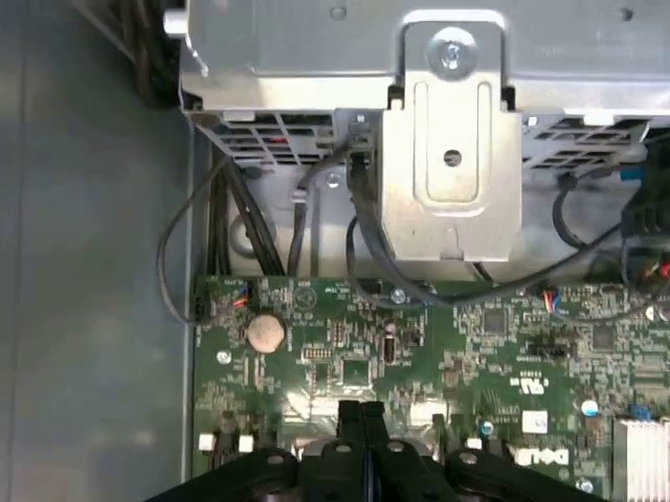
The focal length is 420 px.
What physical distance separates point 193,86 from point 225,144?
47mm

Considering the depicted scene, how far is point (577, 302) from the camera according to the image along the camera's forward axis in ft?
0.724

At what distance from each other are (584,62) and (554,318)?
0.131 m

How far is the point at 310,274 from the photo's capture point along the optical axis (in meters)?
0.240

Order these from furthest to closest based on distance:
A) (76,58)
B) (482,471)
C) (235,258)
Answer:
(235,258) > (76,58) > (482,471)

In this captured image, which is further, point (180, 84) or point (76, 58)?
point (180, 84)

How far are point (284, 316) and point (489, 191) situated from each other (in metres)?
0.128

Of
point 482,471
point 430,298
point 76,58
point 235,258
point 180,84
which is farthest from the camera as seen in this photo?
point 235,258

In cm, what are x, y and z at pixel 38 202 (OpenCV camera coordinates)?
(-7.7, -1.4, 10.7)

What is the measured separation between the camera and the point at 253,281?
0.226m

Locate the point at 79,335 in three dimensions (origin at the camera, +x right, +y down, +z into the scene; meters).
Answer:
(-0.080, 0.025, 0.129)

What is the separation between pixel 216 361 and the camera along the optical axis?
0.226m

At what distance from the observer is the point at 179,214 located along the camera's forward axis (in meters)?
0.196

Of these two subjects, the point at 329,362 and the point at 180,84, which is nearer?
the point at 180,84

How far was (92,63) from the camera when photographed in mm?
131

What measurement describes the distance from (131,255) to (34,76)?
75 mm

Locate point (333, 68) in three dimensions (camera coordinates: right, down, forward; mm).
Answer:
(0, -66, 146)

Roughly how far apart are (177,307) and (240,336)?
3.7 centimetres

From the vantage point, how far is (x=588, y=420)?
0.709 ft

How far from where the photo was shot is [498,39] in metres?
0.144

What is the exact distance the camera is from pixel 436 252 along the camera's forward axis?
0.470ft

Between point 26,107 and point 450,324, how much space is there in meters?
0.199

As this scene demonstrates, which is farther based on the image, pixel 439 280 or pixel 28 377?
pixel 439 280
